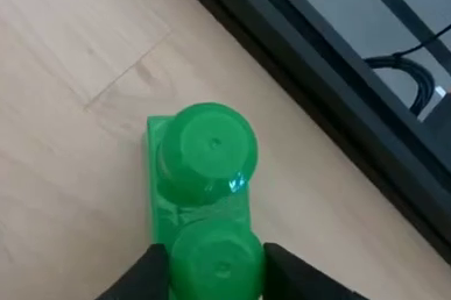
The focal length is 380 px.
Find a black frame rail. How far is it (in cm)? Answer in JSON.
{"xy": [349, 113], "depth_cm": 12.6}
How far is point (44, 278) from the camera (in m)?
0.109
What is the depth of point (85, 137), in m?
0.116
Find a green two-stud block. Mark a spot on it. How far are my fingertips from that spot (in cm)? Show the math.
Where the fingertips would meet: pixel (213, 260), depth ≈ 10.9 cm
Green two-stud block: pixel (203, 211), depth ≈ 10.3 cm
Forward = object depth − fingertip depth = 10.3 − 10.9 = -0.6 cm
Right of the fingertips ≈ -0.3 cm
Down from the fingertips ≈ -1.4 cm
Straight-line distance = √(forward² + right² + down²) = √((-0.6)² + (-0.3)² + (-1.4)²) = 1.6 cm
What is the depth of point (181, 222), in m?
0.103
